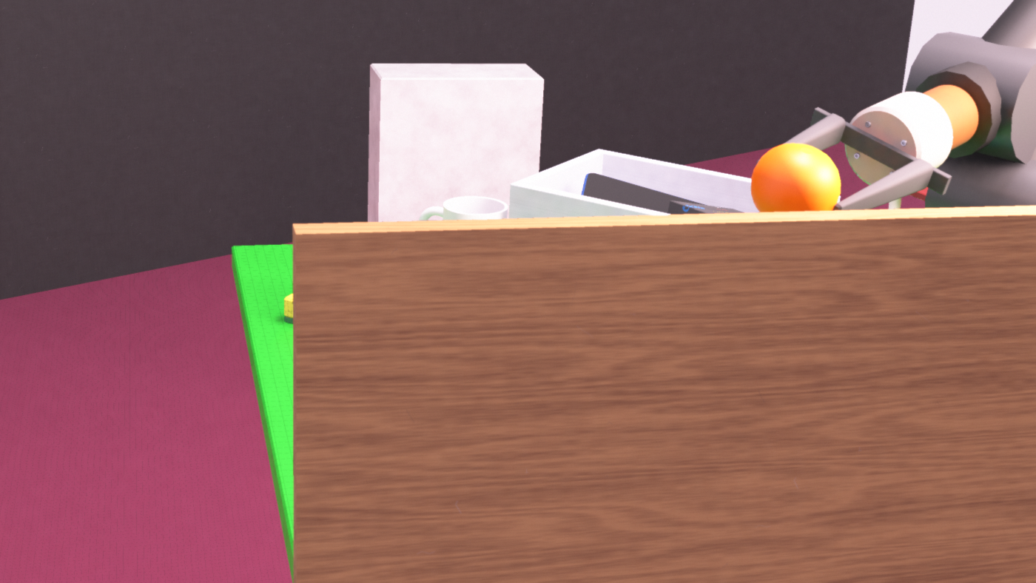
Q: Answer this for the image: pixel [741, 196] closer to the camera than pixel [759, 189]? Reply YES or NO.
A: NO.
Q: How far is pixel [287, 184] from me, looking through this camera? (Unit: m)
A: Approx. 4.66m.
Q: Find which of pixel [587, 146] and pixel [260, 343] lies farther from the camera.
A: Pixel [587, 146].
Q: Is pixel [58, 108] or pixel [699, 158] the nearer one?
A: Pixel [58, 108].
